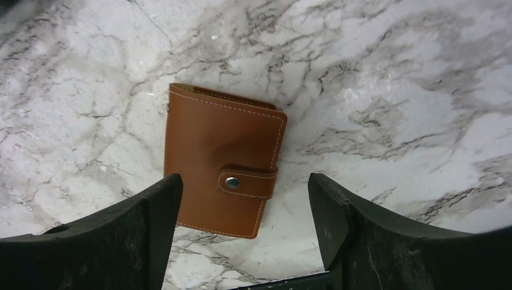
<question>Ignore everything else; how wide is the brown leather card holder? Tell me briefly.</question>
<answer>Close to 7.9 centimeters.</answer>
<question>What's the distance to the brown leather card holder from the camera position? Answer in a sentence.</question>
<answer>Its depth is about 16.8 centimeters.</answer>
